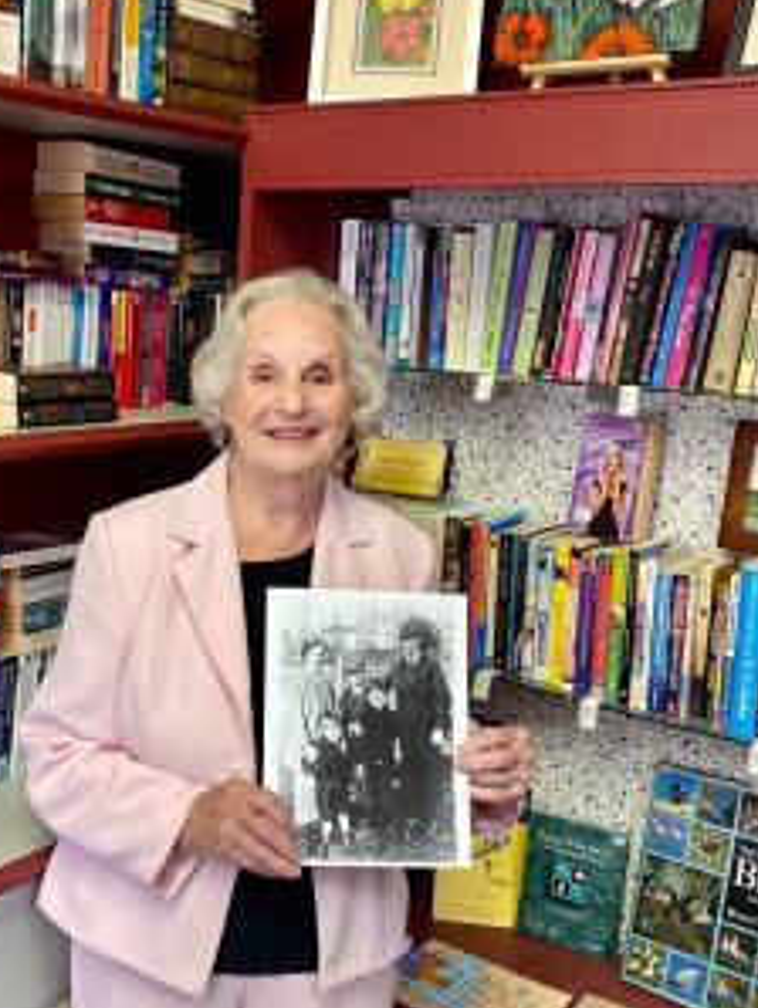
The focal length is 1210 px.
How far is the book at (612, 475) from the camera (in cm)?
214.3
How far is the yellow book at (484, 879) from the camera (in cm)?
228.5
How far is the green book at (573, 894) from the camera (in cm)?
223.0
